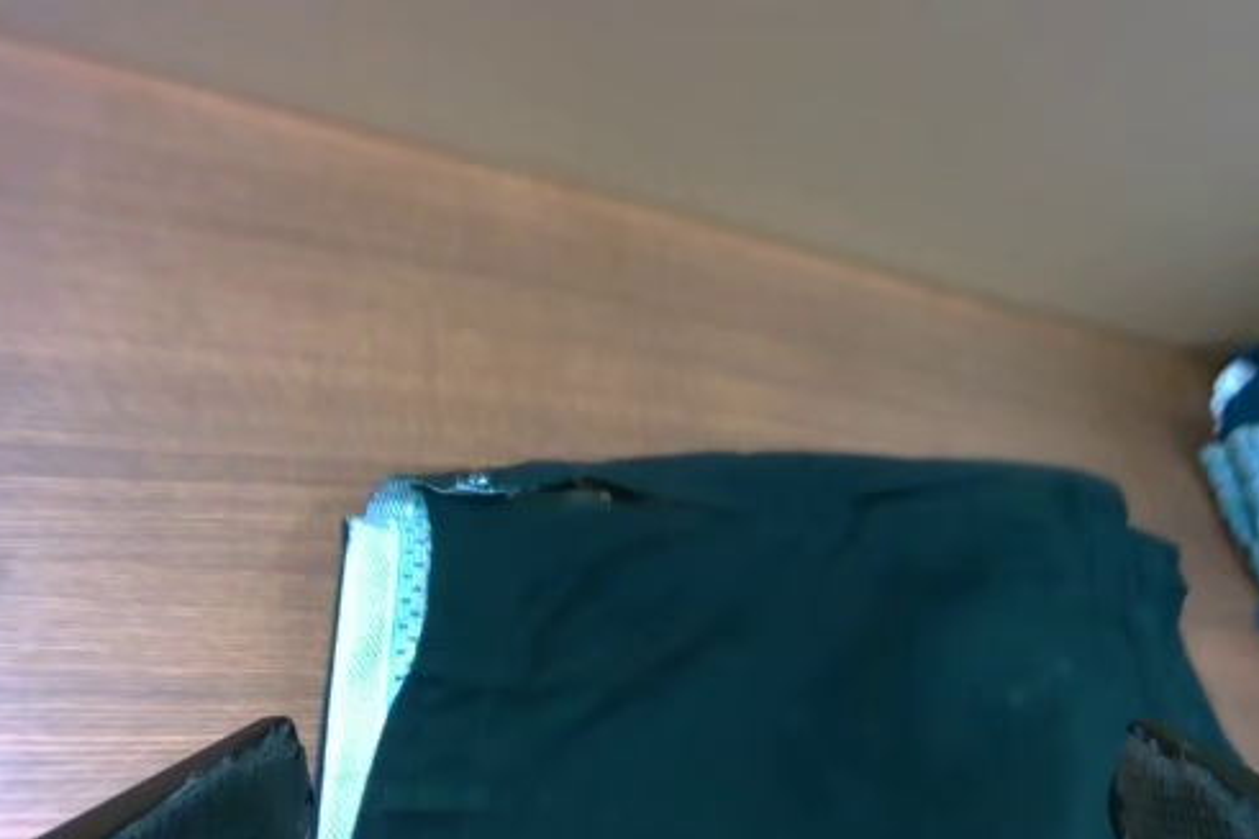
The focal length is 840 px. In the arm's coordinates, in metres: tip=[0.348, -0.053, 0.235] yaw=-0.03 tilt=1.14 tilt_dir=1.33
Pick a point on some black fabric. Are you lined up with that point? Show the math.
Black fabric: pixel (793, 668)
Spot straight below the gripper: below the image
Gap right in the image ~ 0.154 m
Gap up in the image ~ 0.132 m
Image right, in the arm's axes = (cos(yaw), sin(yaw)) = (cos(-0.03), sin(-0.03)) = (1.000, -0.030)
Image up, in the arm's axes = (-sin(yaw), cos(yaw)) = (0.030, 1.000)
Move = gap right * image right + gap up * image up = 0.154 * (1.000, -0.030) + 0.132 * (0.030, 1.000) = (0.158, 0.127) m
Goal = tip + move = (0.348, -0.053) + (0.158, 0.127) = (0.506, 0.074) m
Length of the move = sqrt(0.158**2 + 0.127**2) = 0.203 m
Lined up (within 0.02 m)? 0.203 >= 0.02, so no
